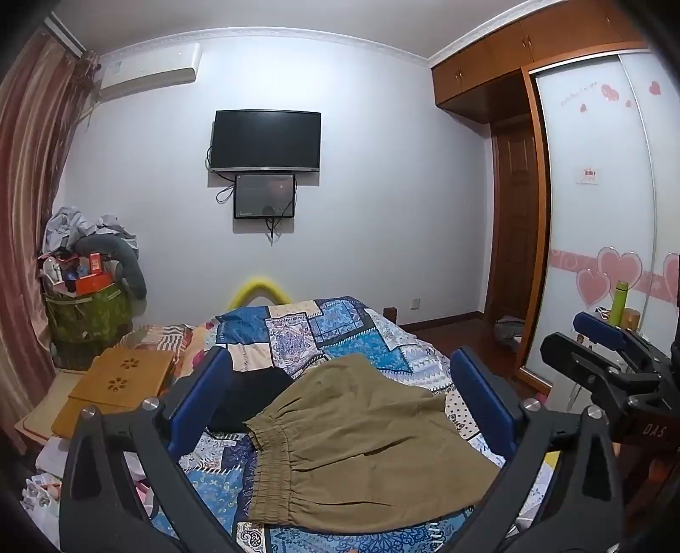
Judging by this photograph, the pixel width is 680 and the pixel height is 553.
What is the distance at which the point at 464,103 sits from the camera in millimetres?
1736

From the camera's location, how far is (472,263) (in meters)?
2.38

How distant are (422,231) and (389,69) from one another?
1.49 meters

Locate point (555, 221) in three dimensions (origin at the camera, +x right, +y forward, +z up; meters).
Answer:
(1.219, 1.087, 0.299)

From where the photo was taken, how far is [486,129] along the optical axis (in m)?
2.13

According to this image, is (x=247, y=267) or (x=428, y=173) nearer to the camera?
(x=247, y=267)

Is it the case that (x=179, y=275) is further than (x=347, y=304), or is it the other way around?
(x=179, y=275)

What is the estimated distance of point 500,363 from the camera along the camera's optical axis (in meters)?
1.62

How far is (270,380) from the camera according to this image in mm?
707

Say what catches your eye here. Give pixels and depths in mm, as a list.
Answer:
- patchwork quilt (352, 327): 988 mm
- elastic waistband (271, 472): 285 mm
- khaki pants (361, 442): 358 mm

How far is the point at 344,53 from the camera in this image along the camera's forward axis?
1578mm

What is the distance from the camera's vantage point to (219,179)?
1.54m

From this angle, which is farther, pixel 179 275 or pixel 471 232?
pixel 471 232

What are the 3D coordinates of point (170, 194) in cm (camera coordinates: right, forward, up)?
(-116.4, 144.7, 54.2)

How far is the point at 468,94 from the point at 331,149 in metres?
1.25

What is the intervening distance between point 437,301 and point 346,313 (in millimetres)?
1558

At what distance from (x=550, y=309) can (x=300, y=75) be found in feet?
7.61

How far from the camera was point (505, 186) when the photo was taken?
2.07m
